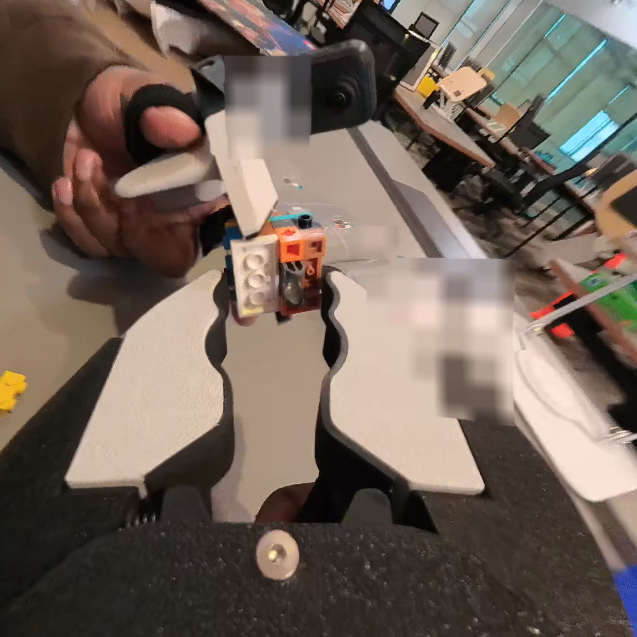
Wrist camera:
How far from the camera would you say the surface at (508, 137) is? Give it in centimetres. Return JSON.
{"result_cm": 457.4}
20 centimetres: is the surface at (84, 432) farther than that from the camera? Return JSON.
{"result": false}
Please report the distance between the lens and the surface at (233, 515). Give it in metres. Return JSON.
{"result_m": 0.180}
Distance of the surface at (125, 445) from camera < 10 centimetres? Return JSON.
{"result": true}
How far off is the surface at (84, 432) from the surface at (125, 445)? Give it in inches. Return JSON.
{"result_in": 0.4}
